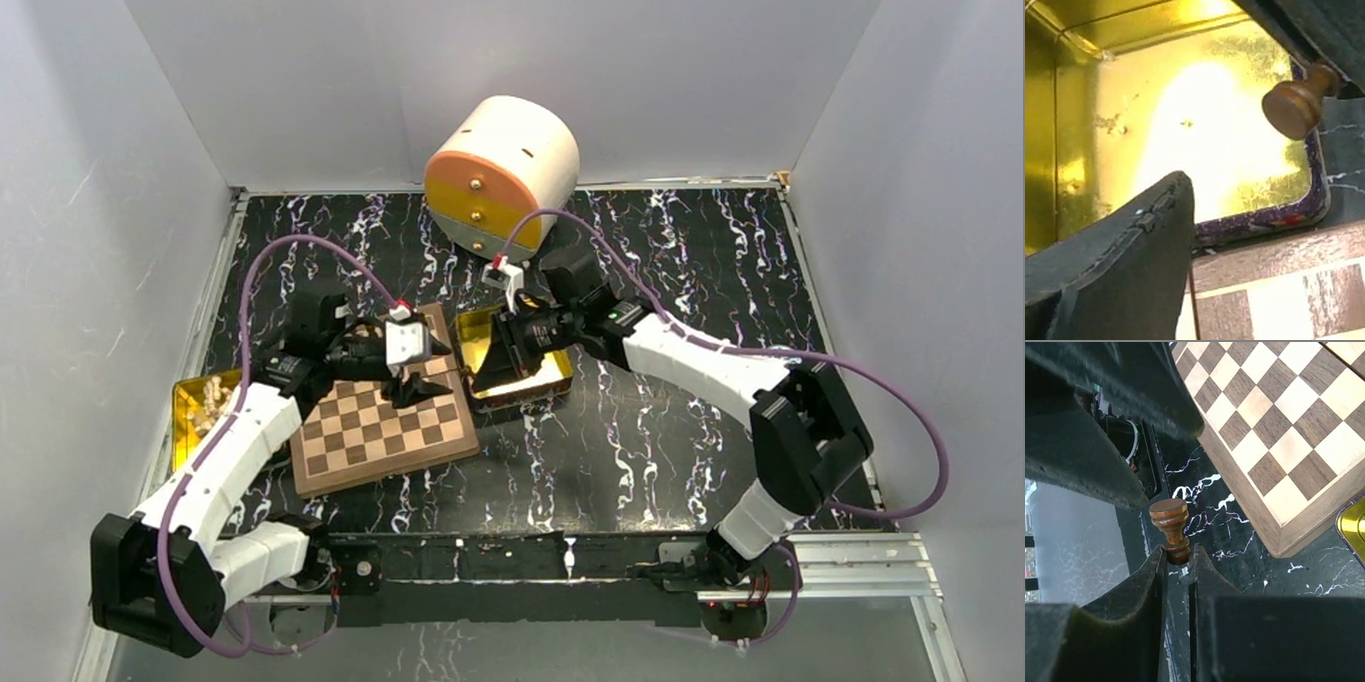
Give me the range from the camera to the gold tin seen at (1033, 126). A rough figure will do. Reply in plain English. That's 37 cm.
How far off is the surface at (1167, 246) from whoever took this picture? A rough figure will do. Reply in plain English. Close to 12 cm.
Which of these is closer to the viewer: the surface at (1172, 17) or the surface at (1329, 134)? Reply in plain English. Looks like the surface at (1329, 134).
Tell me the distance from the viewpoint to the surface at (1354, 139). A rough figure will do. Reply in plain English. It's about 33 cm away.
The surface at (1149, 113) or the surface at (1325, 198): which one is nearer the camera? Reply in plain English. The surface at (1325, 198), by the look of it.
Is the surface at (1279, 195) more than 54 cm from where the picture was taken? No.
